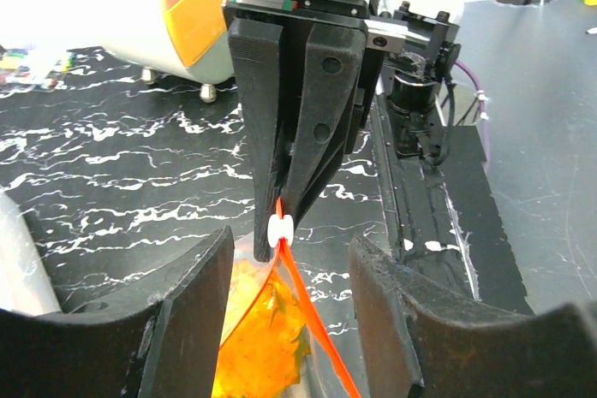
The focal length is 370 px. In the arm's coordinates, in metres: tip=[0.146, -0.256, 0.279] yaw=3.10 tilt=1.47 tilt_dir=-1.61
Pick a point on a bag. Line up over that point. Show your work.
Bag: at (277, 323)
Spot straight below the gripper: (309, 364)
Offset right in the picture ≈ -0.014 m
Offset up in the picture ≈ -0.008 m (measured in the arm's xy plane; from this camera angle, the point appears above the landing spot)
Picture right, in the arm's axes = (cos(yaw), sin(yaw)) = (cos(3.10), sin(3.10)) = (-0.999, 0.042)
Picture up, in the arm's axes = (-sin(yaw), cos(yaw)) = (-0.042, -0.999)
Move = offset right × picture right + offset up × picture up = -0.014 × (-0.999, 0.042) + (-0.008) × (-0.042, -0.999) = (0.014, 0.007) m
Target = tip + move = (0.146, -0.256) + (0.014, 0.007) = (0.160, -0.249) m
Distance to move = √(0.014² + 0.007²) = 0.016 m
Already lined up (within 0.02 m)? 0.016 < 0.02, so yes
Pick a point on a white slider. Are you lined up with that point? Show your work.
White slider: at (278, 224)
Spot straight below the gripper: (309, 364)
Offset right in the picture ≈ -0.007 m
Offset up in the picture ≈ 0.024 m
Picture right, in the arm's axes = (cos(yaw), sin(yaw)) = (cos(3.10), sin(3.10)) = (-0.999, 0.042)
Picture up, in the arm's axes = (-sin(yaw), cos(yaw)) = (-0.042, -0.999)
Move = offset right × picture right + offset up × picture up = -0.007 × (-0.999, 0.042) + 0.024 × (-0.042, -0.999) = (0.006, -0.024) m
Target = tip + move = (0.146, -0.256) + (0.006, -0.024) = (0.152, -0.280) m
Distance to move = √(0.006² + (-0.024)²) = 0.025 m
Lined up (within 0.02 m)? 0.025 ≥ 0.02, so no
